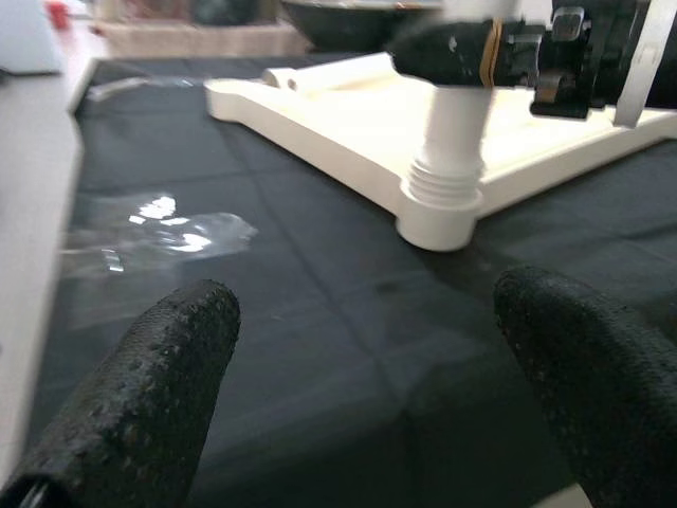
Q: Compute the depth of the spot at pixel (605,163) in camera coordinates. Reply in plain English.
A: That's 468 mm.
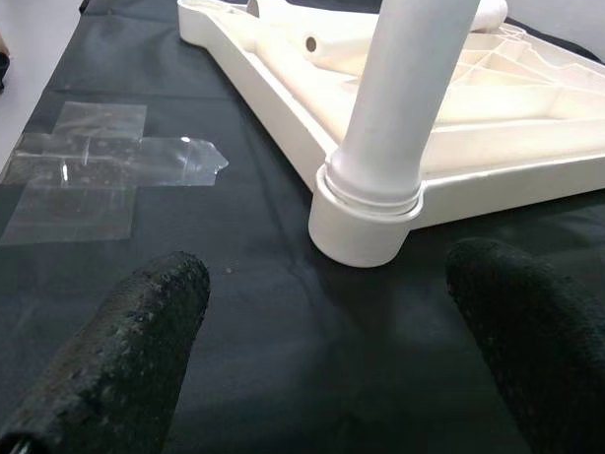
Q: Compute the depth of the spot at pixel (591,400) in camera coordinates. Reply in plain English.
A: That's 57 mm.
